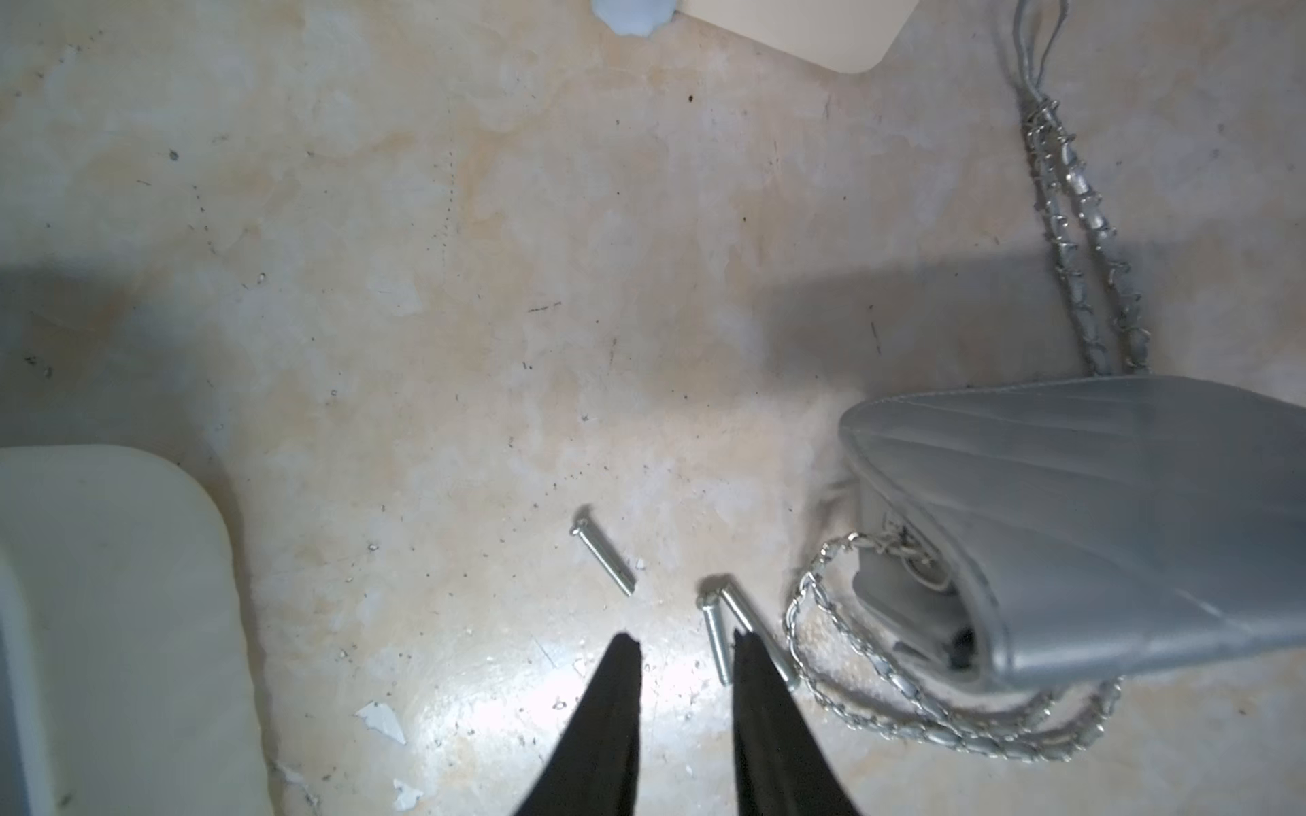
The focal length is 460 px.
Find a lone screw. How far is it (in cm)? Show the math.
Location: (605, 557)
Edges: (576, 513), (630, 596)
Size in pixels = sqrt((630 - 576)^2 + (596 - 513)^2) = 99 px
Real size: about 3.5 cm
Depth = focal length * real size / size in pixels = 460 * 3.5 / 99 = 16.3 cm
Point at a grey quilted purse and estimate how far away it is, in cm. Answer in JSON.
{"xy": [1096, 522], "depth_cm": 9.3}
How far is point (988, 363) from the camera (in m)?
0.173
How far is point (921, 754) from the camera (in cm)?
17.6
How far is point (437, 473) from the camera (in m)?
0.172
